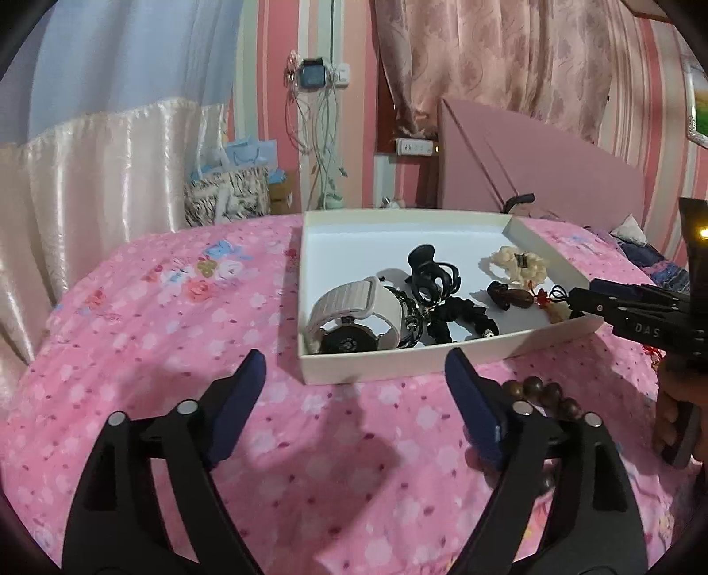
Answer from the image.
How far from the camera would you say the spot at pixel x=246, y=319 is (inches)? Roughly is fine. 9 in
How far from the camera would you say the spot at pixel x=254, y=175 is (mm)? 604 mm
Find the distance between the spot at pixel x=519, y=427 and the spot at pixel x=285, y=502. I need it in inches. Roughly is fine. 5 in
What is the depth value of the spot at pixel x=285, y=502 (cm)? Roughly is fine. 11 cm
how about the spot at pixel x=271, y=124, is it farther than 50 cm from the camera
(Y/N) Y
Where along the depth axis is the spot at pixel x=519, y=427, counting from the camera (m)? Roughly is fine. 0.06 m
